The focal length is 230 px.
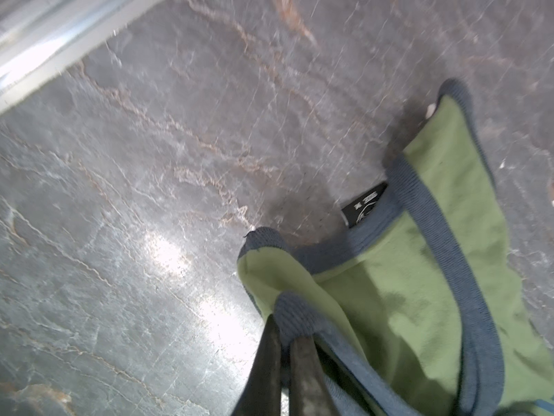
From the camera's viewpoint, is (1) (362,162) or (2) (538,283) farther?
(2) (538,283)

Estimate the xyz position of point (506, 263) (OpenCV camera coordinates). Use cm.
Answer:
(17.0, 3.8, 16.6)

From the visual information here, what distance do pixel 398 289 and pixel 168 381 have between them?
0.174 meters

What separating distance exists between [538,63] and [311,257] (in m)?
0.217

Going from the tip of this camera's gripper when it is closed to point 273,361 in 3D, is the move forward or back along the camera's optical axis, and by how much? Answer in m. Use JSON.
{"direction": "back", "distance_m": 0.023}

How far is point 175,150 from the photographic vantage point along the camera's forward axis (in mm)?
150

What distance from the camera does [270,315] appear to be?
9.3 cm

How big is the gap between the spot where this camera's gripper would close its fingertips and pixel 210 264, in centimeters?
8.2

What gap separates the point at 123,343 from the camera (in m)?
0.163

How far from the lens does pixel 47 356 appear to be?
0.160 metres

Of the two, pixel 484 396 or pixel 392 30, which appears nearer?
pixel 392 30

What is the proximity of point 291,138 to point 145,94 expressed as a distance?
0.309 feet

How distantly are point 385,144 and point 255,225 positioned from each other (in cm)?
10.6

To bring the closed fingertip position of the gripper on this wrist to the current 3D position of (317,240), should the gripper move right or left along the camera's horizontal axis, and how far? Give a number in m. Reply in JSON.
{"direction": "right", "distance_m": 0.026}

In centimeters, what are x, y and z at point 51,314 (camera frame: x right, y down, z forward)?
(-14.4, 6.4, 15.7)

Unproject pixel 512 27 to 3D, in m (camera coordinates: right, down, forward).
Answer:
(0.172, -0.122, 0.157)

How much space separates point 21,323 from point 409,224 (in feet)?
0.864

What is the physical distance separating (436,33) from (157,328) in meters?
0.270

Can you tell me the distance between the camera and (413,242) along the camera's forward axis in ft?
0.545

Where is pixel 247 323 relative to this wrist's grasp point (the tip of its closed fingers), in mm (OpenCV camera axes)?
(-24, 29, 73)

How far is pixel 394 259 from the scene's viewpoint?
167 mm

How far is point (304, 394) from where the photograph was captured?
0.062 metres

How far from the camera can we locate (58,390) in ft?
0.537

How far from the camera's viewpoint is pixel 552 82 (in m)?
0.164
